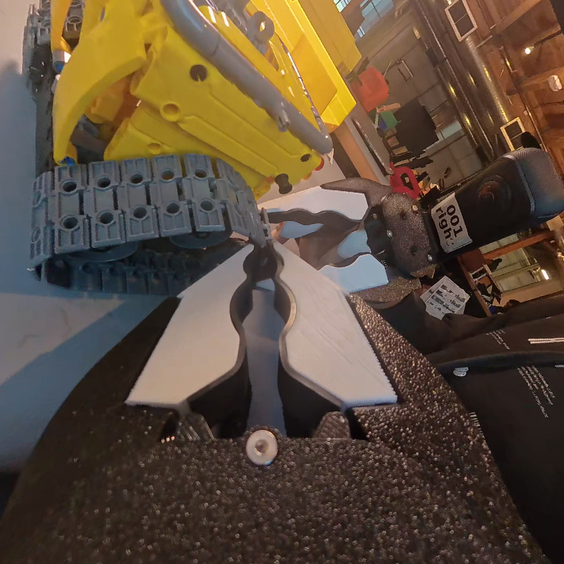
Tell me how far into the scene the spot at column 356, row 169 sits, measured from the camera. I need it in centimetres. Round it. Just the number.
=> 71
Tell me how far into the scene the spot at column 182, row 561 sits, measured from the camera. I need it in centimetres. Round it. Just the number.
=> 4
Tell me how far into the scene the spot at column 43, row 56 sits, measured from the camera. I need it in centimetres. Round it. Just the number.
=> 13
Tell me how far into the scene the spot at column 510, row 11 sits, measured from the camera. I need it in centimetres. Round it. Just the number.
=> 418
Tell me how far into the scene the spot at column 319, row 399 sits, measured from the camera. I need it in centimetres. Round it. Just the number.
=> 7
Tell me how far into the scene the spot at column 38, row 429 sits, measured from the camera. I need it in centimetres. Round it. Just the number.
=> 10
